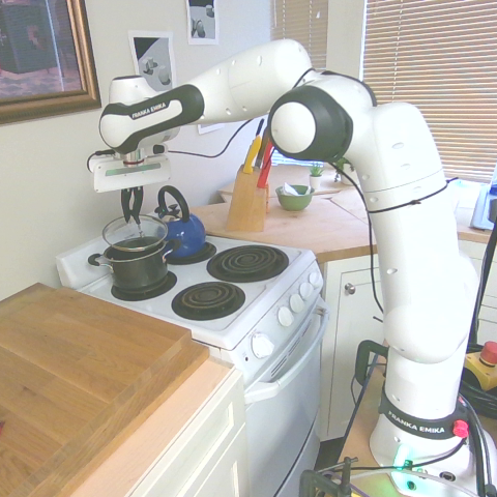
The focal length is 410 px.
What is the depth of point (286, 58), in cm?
61.3
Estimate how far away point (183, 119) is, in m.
0.717
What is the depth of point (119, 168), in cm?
97.6
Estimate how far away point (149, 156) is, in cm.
98.1
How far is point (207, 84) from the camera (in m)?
0.692
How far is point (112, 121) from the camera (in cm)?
79.0
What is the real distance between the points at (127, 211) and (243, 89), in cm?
49.5
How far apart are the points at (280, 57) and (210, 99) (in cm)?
13.5
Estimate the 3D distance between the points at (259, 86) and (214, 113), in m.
0.098
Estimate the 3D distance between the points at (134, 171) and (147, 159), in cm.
4.3
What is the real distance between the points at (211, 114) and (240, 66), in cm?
9.2
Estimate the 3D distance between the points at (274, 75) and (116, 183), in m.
0.495
